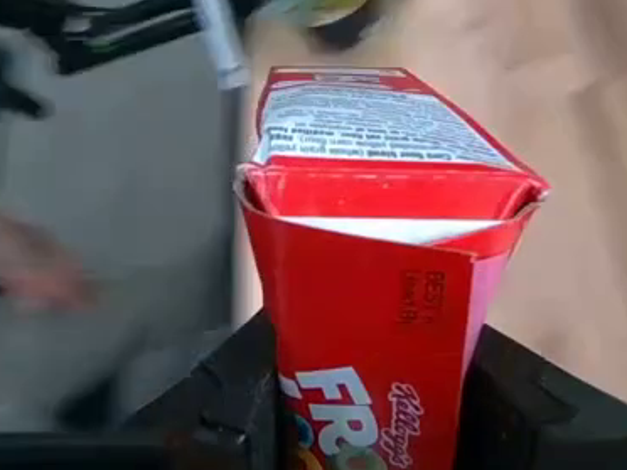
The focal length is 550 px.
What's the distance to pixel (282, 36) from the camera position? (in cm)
62.3 cm
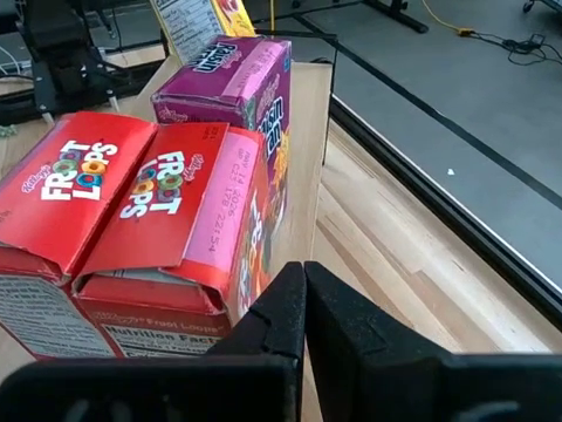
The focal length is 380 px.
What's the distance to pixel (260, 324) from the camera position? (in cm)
6.8 cm
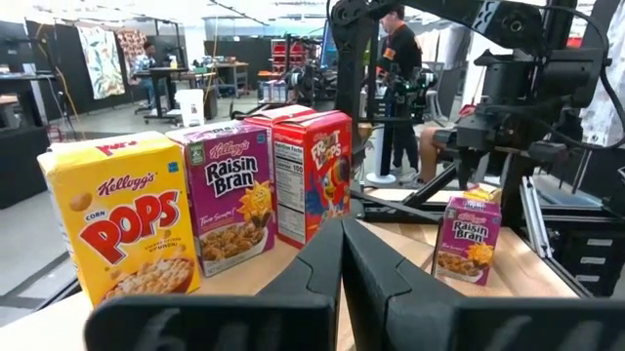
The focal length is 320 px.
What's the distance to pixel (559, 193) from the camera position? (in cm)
297.3 cm
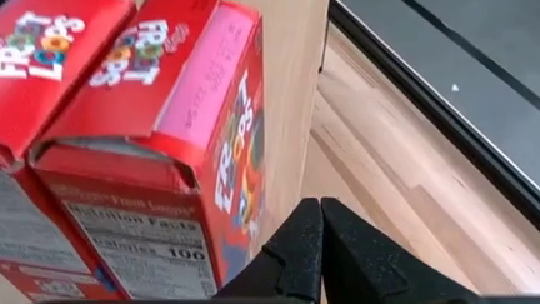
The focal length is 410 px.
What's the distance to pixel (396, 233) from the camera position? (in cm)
38.5 cm
